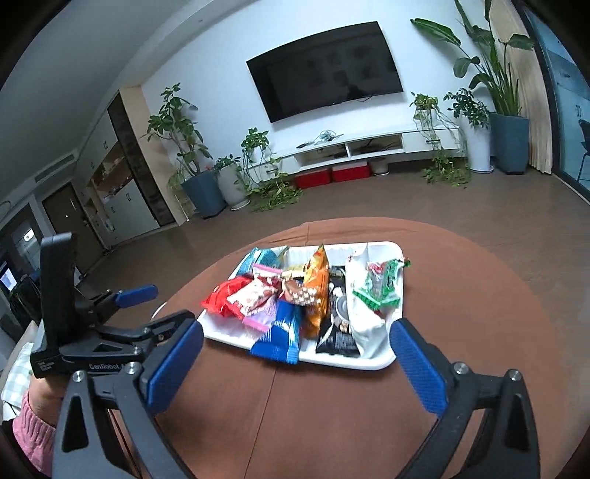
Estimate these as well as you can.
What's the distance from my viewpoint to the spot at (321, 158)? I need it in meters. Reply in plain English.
The camera is 2.10 m from the spot at (321, 158).
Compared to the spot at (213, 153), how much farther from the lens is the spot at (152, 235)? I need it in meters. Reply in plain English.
About 0.66 m further away.
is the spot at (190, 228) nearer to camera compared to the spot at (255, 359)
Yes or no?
no
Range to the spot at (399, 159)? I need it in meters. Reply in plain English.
About 2.20 m from the camera.
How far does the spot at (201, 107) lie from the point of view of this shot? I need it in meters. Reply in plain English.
1.97 m from the camera.
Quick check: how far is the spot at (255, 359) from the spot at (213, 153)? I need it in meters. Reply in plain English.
They're about 2.55 m apart.
